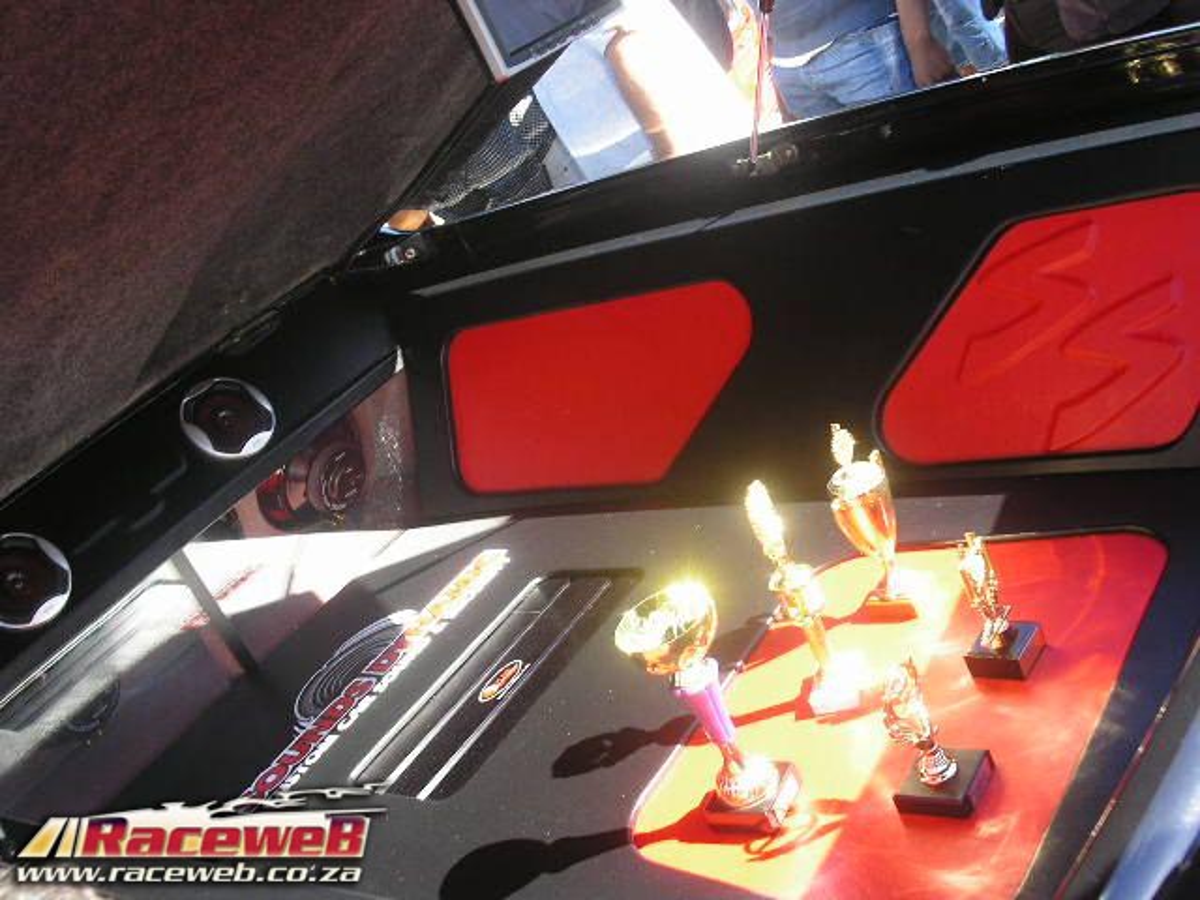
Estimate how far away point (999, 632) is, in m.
1.44
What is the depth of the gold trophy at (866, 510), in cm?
164.0
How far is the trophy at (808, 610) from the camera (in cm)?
150.9
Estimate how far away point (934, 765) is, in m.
1.29
